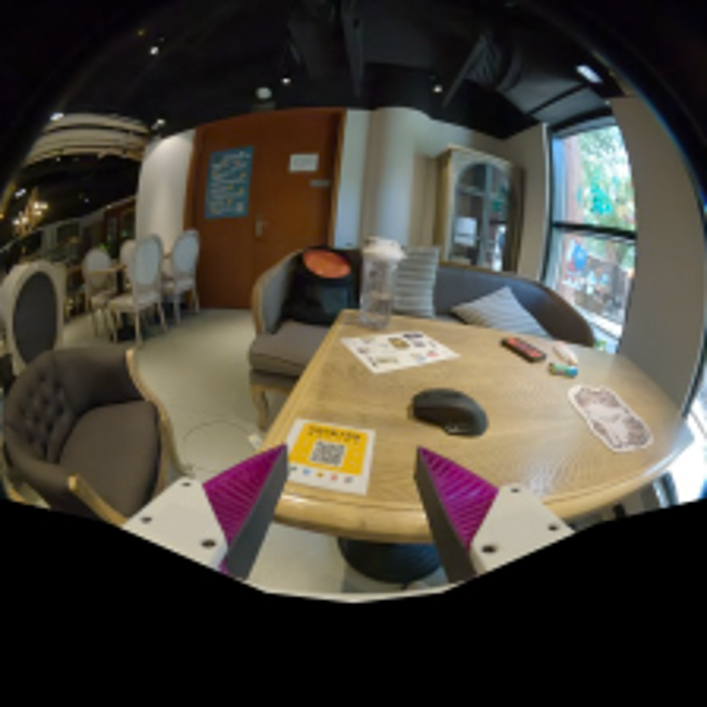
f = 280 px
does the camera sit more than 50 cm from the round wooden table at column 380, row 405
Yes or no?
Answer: no
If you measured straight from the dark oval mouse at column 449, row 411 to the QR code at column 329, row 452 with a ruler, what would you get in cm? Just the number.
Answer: 17
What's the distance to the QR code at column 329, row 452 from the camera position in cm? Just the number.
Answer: 31
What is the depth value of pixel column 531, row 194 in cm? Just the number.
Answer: 178
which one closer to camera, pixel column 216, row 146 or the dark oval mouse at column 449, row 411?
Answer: dark oval mouse at column 449, row 411
